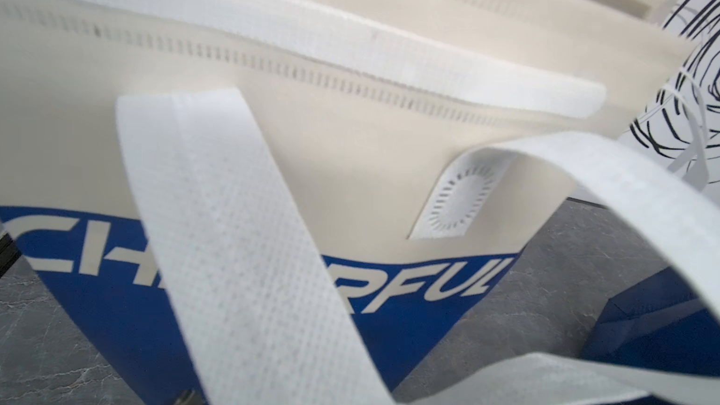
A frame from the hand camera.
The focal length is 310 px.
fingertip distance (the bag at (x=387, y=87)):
8.5cm
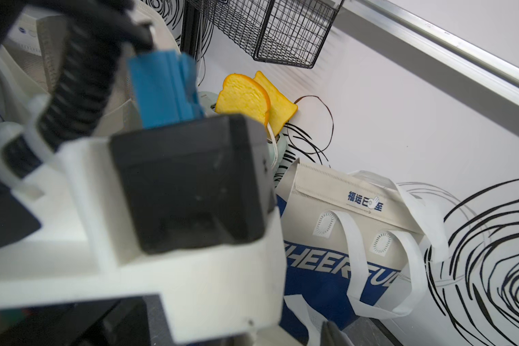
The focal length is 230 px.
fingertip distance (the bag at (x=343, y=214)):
17.8cm
